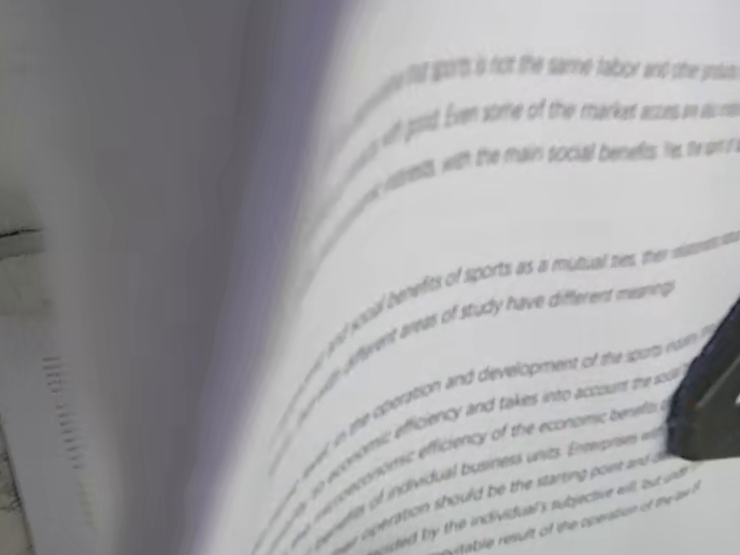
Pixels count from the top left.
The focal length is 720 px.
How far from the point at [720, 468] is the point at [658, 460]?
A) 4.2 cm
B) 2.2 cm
B) 2.2 cm
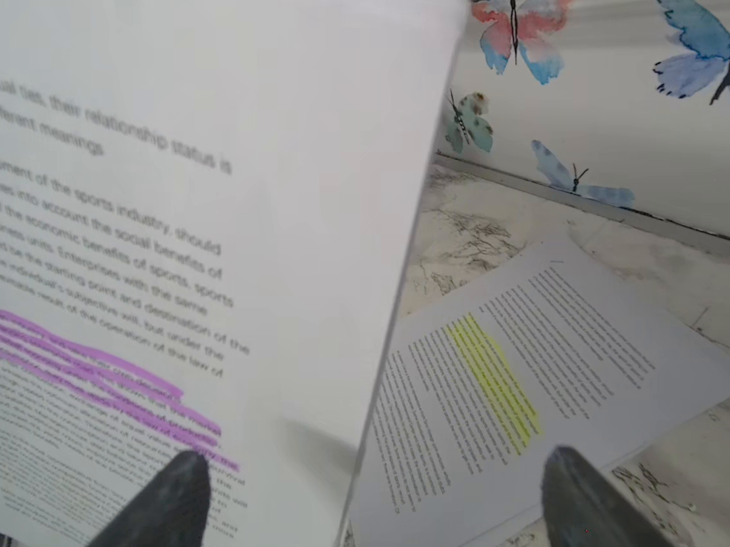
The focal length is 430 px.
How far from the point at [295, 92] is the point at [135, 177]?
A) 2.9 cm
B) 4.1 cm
B) 4.1 cm
